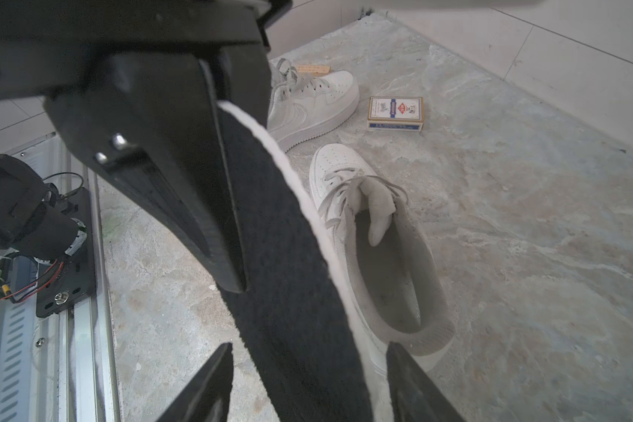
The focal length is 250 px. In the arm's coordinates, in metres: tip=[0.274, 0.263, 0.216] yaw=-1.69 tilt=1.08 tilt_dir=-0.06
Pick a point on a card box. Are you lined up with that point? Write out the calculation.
Card box: pixel (396, 114)
Spot straight below the gripper: (328, 385)
Offset right in the picture ≈ 0.127 m
Offset up in the picture ≈ 0.359 m
Picture right, in the arm's axes = (cos(yaw), sin(yaw)) = (cos(-1.69), sin(-1.69)) = (-0.119, -0.993)
Picture up, in the arm's axes = (-sin(yaw), cos(yaw)) = (0.993, -0.119)
Move = offset right * picture right + offset up * picture up = 0.127 * (-0.119, -0.993) + 0.359 * (0.993, -0.119) = (0.341, -0.169) m
Goal = tip + move = (0.274, 0.263) + (0.341, -0.169) = (0.615, 0.094) m
Length of the move = sqrt(0.341^2 + (-0.169)^2) = 0.381 m
Lined up (within 0.02 m)? 0.381 >= 0.02, so no
